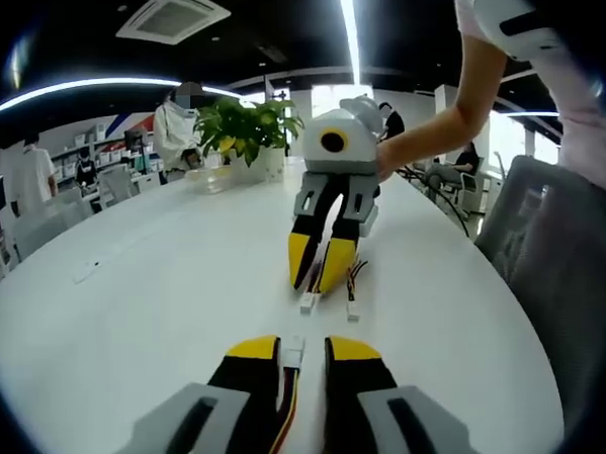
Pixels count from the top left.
Operator: Between the white worktop at (166,280) and the potted plant at (249,128), what's closest to the camera?
Robot: the white worktop
Operator: Depth to the surface at (248,208), please. Answer in cm.
Robot: 45.2 centimeters
Operator: What's the depth to the surface at (330,75) (cm)?
Robot: 422.0 centimeters
Operator: What's the 3D distance the white worktop at (166,280) to the potted plant at (249,128) (cm)?
Robot: 53.7 centimeters
Operator: If you measured straight from the surface at (330,75) to the surface at (324,246) with a ruler, what would you get (cm)?
Robot: 547.5 centimeters
